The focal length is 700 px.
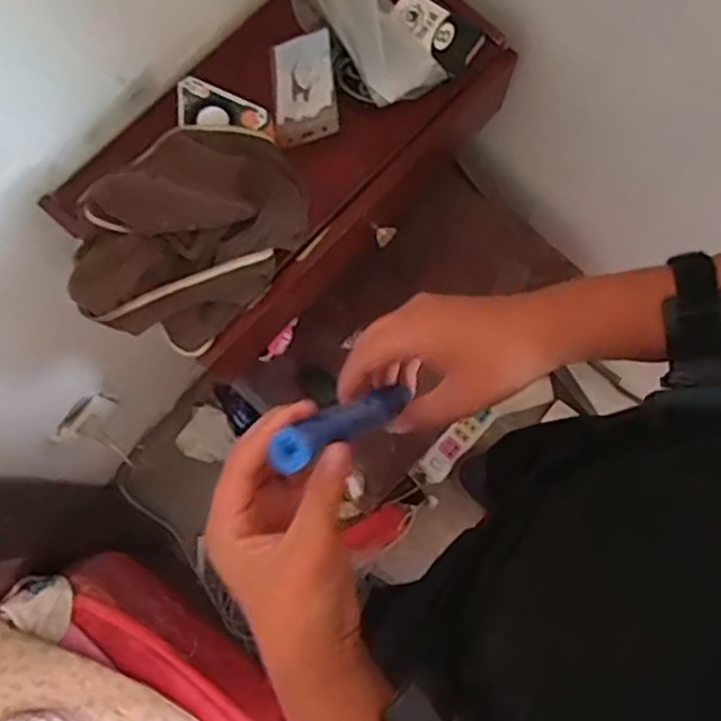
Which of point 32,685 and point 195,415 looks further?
point 195,415

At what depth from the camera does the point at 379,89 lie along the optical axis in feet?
2.07

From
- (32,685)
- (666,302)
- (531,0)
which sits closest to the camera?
(666,302)

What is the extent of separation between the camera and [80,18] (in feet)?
2.86

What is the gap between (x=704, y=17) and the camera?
23.15 inches

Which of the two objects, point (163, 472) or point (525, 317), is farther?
point (163, 472)

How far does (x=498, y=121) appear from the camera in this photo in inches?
33.68

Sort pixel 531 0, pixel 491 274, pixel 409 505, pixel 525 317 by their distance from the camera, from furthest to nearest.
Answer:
1. pixel 409 505
2. pixel 491 274
3. pixel 531 0
4. pixel 525 317

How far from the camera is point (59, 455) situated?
1.03m

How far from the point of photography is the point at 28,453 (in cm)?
97.2

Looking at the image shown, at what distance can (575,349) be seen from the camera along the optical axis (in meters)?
0.40

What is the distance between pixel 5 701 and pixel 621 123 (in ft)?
3.03

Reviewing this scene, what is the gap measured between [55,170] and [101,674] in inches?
21.84

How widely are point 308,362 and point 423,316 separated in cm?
47.8

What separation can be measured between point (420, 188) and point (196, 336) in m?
0.42

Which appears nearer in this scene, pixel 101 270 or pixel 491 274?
pixel 101 270

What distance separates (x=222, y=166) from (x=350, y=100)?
138mm

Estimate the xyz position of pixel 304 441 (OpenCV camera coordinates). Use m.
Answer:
(-0.027, 0.040, 0.354)

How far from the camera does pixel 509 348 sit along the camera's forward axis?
16.34 inches

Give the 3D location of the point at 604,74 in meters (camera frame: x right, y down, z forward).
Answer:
(0.255, -0.298, 0.718)

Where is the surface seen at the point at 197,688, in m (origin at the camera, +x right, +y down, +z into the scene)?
(-0.190, 0.387, 0.834)

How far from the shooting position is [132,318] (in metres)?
0.62
